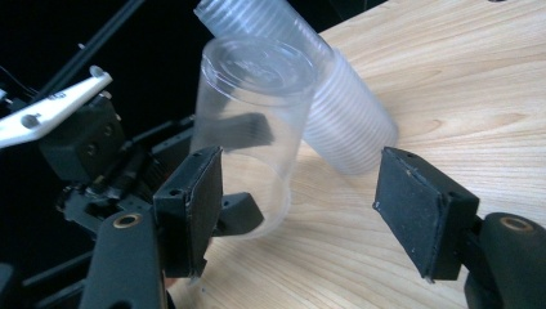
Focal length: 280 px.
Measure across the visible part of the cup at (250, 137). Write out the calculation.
True size ~ 5.1 cm
Edges: (194, 128), (298, 145)
Size in the image = sqrt((298 - 194)**2 + (145 - 128)**2) = 105 px
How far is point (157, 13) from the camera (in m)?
1.045
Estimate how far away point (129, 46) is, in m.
1.020
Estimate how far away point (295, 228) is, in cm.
26.7
